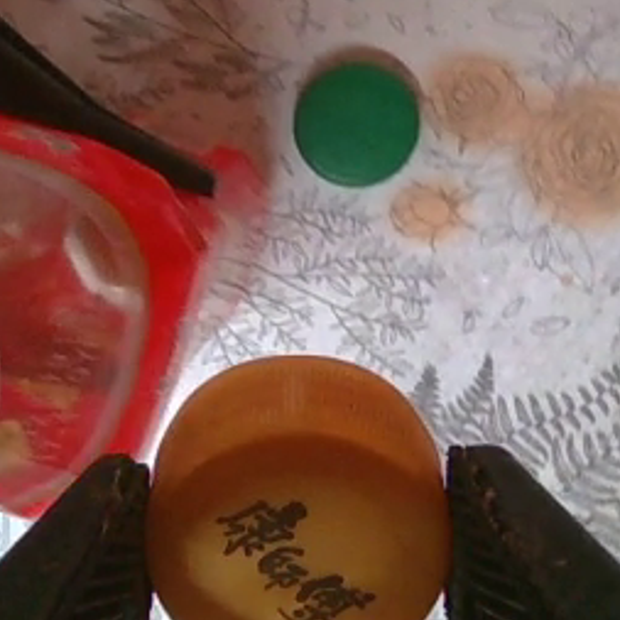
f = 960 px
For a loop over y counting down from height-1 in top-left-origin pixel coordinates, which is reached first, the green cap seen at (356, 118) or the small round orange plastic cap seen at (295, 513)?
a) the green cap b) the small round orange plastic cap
b
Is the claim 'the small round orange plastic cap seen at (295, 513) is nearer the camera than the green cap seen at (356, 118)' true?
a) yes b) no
a
